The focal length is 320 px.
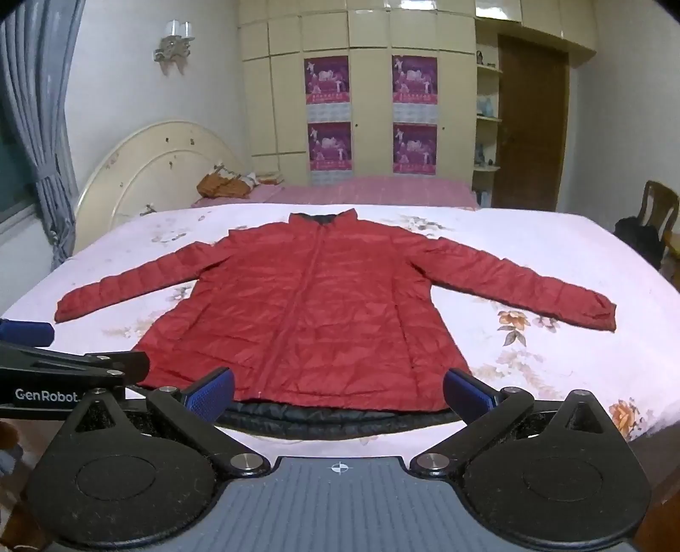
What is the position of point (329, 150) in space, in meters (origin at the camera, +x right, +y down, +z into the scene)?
(-0.104, -1.285, 2.618)

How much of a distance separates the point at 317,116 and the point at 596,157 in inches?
106.54

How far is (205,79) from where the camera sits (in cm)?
182.6

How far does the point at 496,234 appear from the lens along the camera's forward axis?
74.3 centimetres

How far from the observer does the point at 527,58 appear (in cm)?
209.6

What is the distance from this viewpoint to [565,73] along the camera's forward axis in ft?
6.780

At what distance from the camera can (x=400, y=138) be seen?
247.3 centimetres

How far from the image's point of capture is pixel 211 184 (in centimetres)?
199.3

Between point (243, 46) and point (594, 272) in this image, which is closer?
point (594, 272)

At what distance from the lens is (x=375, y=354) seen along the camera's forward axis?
1.293 feet

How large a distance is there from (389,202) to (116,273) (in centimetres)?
152.8

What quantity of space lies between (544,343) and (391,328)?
0.241m

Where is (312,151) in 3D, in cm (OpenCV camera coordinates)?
(-26.3, -128.2, 264.2)

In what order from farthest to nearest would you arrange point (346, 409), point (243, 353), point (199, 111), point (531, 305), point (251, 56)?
1. point (251, 56)
2. point (199, 111)
3. point (531, 305)
4. point (243, 353)
5. point (346, 409)

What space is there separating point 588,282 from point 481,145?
279.5 cm

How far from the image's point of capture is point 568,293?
19.10 inches

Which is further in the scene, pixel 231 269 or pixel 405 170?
pixel 405 170

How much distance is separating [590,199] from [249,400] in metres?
3.411

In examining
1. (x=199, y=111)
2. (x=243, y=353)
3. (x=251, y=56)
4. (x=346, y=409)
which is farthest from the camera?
(x=251, y=56)

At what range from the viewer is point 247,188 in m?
2.110

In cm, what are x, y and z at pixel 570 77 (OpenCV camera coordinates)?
(243.7, -229.4, 207.0)

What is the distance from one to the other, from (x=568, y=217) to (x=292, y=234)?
2.996 feet
